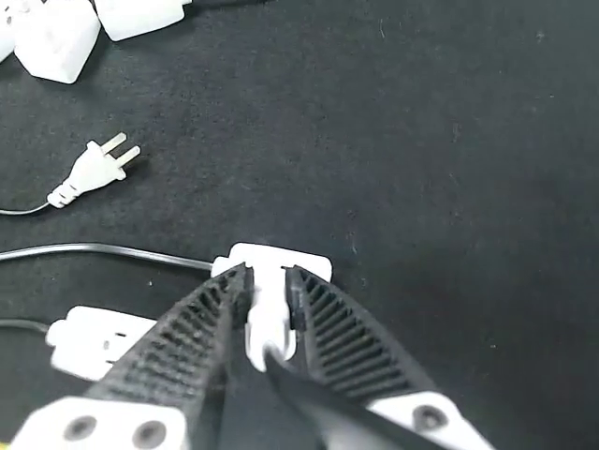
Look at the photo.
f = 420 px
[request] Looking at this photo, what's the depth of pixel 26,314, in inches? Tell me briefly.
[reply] 8.2 in or so.
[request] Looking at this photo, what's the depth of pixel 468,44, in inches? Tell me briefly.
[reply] 10.4 in or so.
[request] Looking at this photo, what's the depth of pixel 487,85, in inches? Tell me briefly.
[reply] 10.0 in or so.
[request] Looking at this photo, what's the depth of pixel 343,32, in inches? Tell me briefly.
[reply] 10.6 in or so.
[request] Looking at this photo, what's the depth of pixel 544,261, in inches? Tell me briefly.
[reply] 8.6 in or so.
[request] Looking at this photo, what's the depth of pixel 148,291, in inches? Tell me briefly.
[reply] 8.4 in or so.
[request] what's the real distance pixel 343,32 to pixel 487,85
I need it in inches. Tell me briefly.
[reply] About 3.7 in.
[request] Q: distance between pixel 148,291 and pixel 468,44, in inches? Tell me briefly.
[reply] Estimated: 9.3 in.
